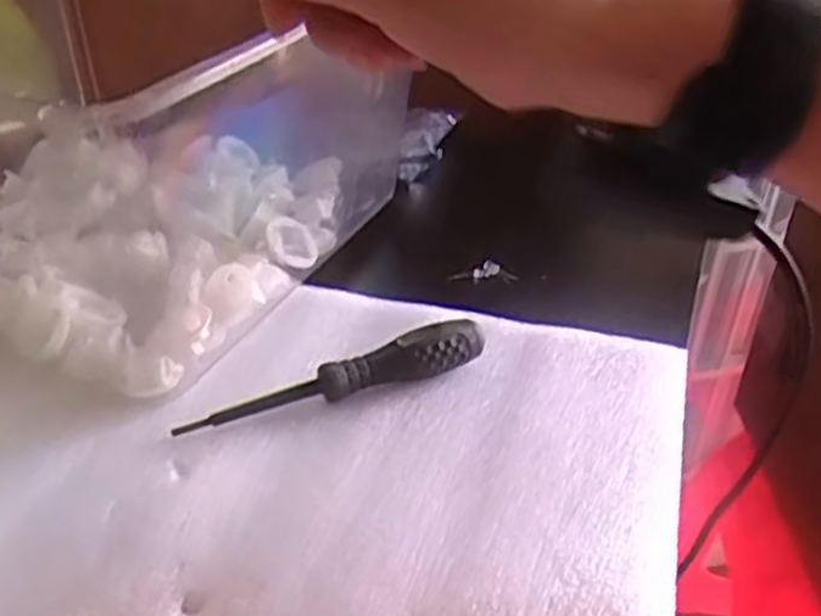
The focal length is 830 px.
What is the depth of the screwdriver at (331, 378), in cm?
37.1
